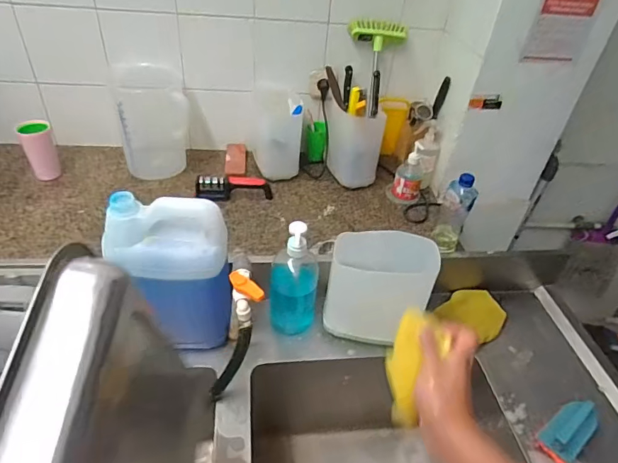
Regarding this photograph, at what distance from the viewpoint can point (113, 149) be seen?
1.306m

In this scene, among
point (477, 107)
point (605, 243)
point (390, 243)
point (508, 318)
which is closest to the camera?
point (390, 243)

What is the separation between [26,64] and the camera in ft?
3.776

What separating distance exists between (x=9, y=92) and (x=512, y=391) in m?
1.461

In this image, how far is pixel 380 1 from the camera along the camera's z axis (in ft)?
3.727

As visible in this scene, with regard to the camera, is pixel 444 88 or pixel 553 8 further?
pixel 444 88

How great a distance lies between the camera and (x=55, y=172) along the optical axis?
45.26 inches

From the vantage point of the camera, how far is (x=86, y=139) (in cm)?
129.6

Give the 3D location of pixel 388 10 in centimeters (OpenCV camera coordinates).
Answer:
(21.5, -60.0, 115.6)

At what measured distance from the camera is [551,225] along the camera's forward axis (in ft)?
5.438

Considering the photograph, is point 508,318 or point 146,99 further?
point 146,99

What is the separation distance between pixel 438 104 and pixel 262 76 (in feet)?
1.657

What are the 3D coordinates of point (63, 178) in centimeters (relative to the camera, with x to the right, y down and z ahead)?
(-66.8, -14.4, 115.8)

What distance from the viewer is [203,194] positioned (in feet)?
3.723

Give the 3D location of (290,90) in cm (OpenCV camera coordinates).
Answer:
(-5.3, -41.2, 124.1)

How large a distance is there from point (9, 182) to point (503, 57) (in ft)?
4.240

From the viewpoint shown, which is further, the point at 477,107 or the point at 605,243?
the point at 605,243

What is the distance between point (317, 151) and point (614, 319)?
1.795 meters

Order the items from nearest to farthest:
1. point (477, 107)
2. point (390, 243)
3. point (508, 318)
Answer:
point (390, 243)
point (508, 318)
point (477, 107)

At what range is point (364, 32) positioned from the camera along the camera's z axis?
1139 mm

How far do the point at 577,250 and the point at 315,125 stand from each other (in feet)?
3.918

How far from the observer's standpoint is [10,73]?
116.3 centimetres

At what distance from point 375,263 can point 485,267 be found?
43.5 centimetres
